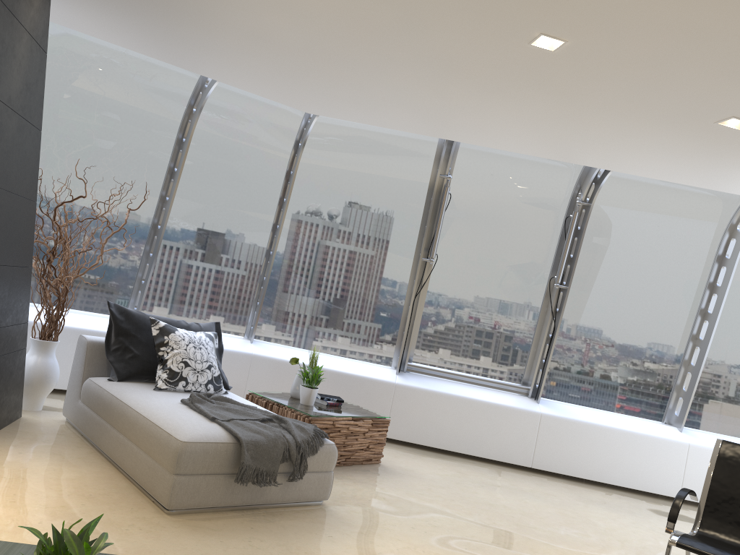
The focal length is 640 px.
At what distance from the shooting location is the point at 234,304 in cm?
709

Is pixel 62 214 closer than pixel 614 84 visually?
No

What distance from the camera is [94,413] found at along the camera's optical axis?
15.0 ft

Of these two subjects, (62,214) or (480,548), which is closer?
(480,548)

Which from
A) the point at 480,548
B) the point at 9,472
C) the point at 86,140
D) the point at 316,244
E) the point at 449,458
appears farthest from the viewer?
the point at 316,244

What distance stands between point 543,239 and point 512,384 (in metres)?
1.61

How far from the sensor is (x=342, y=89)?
15.7ft

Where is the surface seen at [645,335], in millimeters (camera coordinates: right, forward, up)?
(2978, 6922, -628)

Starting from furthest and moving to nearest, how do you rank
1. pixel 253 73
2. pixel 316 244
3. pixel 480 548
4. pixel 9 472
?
pixel 316 244
pixel 253 73
pixel 480 548
pixel 9 472

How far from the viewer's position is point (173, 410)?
162 inches

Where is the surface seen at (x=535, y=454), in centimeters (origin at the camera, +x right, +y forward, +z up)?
(171, 664, -184)

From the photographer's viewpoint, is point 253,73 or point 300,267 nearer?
point 253,73

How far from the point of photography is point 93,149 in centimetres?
594

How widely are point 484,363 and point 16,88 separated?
5233 millimetres

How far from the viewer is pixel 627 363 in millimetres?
7006

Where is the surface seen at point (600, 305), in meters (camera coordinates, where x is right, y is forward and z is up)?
(2.47, 6.89, -0.30)

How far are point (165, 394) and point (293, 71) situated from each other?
2.48m

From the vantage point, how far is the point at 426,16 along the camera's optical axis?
3360 millimetres

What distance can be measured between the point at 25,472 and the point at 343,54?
3.19 metres

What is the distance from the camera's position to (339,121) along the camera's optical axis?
6.46 meters

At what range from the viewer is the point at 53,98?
18.6 feet

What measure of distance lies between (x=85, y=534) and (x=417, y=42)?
2995 millimetres

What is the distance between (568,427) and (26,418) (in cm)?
502
